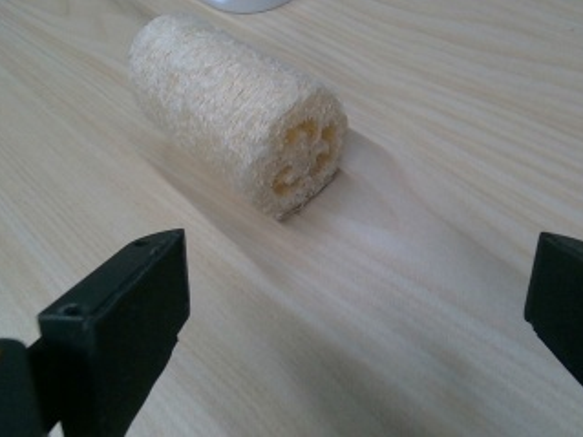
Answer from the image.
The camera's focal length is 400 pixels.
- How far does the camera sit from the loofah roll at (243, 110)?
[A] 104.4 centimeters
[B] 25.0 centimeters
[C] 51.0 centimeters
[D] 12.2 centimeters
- D
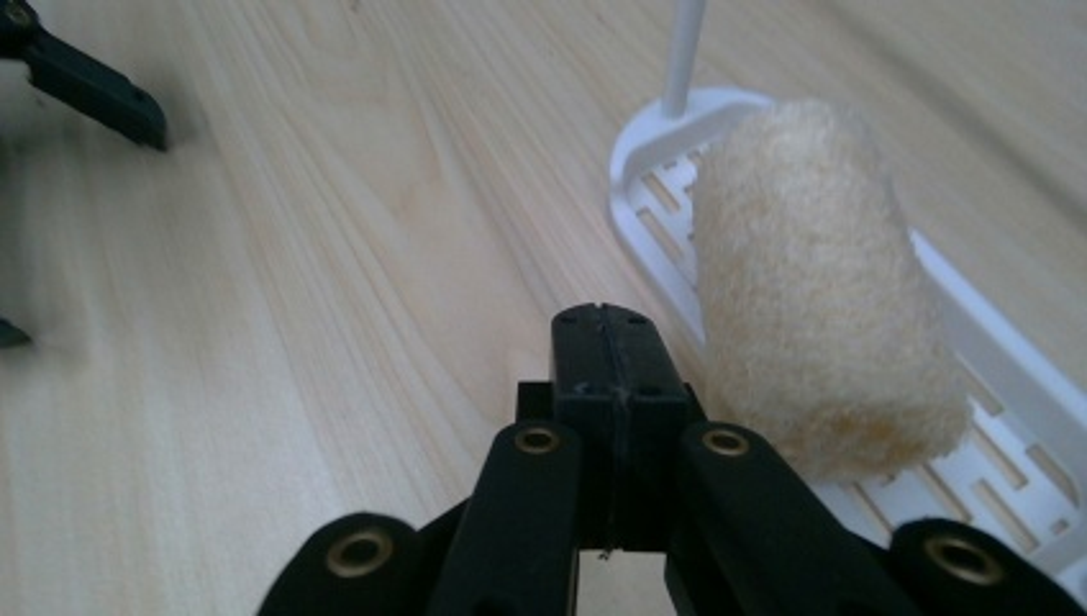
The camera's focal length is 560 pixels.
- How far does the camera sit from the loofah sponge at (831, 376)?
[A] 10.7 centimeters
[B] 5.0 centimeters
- A
